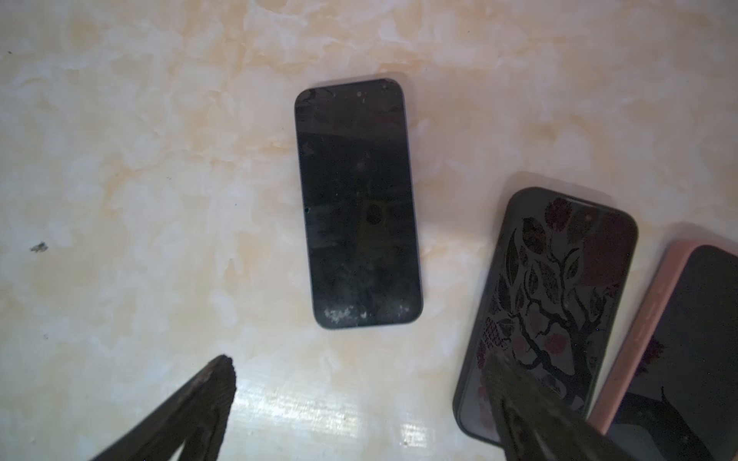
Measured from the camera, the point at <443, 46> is 0.173 m away.
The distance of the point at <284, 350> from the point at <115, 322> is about 0.121 m.
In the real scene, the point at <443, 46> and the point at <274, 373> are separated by 0.235 m, point to point.
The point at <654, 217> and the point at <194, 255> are 0.304 m apart.
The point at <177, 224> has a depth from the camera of 0.180 m.
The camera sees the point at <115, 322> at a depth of 0.181 m.
